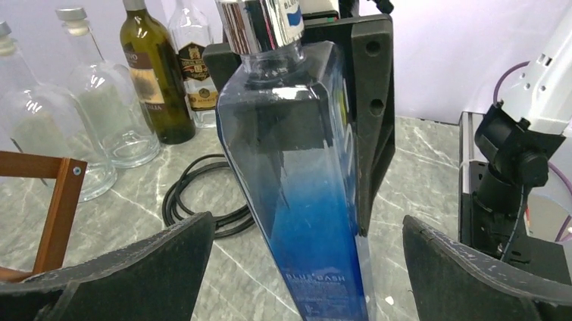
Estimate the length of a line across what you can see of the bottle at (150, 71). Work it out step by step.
Actual size ≈ 7.5 cm
Endpoints: (132, 77), (178, 63)
Apparent size = √((178 − 132)² + (77 − 63)²) = 48 px
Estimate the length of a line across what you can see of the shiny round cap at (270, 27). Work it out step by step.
Actual size ≈ 3.4 cm
Endpoints: (223, 27), (303, 27)
Apparent size = 303 − 223 = 80 px
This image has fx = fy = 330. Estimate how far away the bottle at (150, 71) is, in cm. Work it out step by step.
Distance = focal length × actual size ÷ apparent size = 330 × 7.5 ÷ 48 = 51.6 cm
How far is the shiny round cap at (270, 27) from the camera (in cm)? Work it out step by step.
Distance = focal length × actual size ÷ apparent size = 330 × 3.4 ÷ 80 = 14.0 cm
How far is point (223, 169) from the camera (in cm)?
55.0
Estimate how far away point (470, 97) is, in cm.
67.9
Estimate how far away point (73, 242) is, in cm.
43.1
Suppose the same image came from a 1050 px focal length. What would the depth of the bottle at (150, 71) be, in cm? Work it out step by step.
Distance = focal length × actual size ÷ apparent size = 1050 × 7.5 ÷ 48 = 164.1 cm
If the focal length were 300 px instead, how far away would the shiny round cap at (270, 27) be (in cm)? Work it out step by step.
Distance = focal length × actual size ÷ apparent size = 300 × 3.4 ÷ 80 = 12.8 cm
